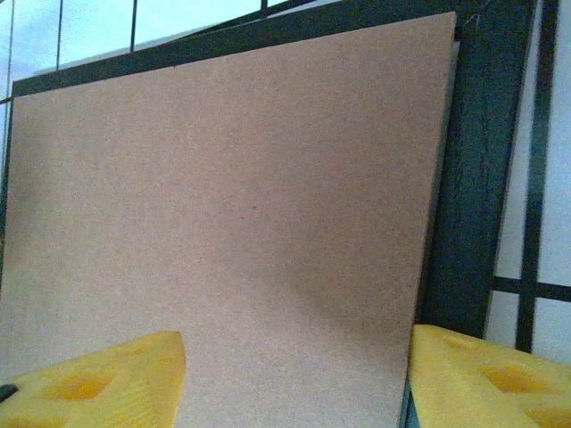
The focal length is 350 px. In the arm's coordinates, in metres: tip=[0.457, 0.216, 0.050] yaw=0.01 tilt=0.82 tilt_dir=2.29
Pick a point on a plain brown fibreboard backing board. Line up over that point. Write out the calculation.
Plain brown fibreboard backing board: at (235, 201)
Going straight down, the gripper lands at: (334, 332)
Error right in the image: about -0.040 m
Error up in the image: about 0.046 m
Image right, in the arm's axes = (cos(yaw), sin(yaw)) = (cos(0.01), sin(0.01)) = (1.000, 0.010)
Image up, in the arm's axes = (-sin(yaw), cos(yaw)) = (-0.010, 1.000)
Move = error right * image right + error up * image up = -0.040 * (1.000, 0.010) + 0.046 * (-0.010, 1.000) = (-0.040, 0.046) m
Target = tip + move = (0.457, 0.216) + (-0.040, 0.046) = (0.417, 0.262) m
Length of the move = sqrt((-0.040)^2 + 0.046^2) = 0.061 m
Lined up before the move (within 0.02 m)? 0.061 >= 0.02, so no
